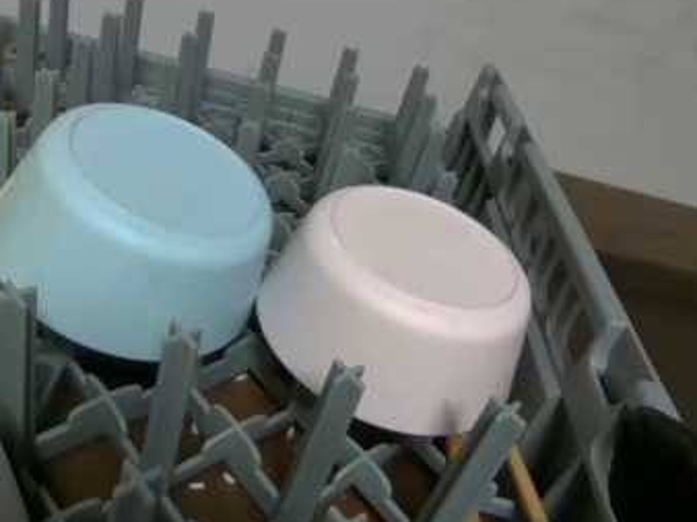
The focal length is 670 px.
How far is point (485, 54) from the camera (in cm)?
57.8
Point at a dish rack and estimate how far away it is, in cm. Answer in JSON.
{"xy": [205, 473], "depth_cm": 26.8}
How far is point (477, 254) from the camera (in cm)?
28.3
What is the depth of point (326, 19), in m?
0.574
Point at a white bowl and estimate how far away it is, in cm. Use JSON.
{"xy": [392, 294], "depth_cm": 24.3}
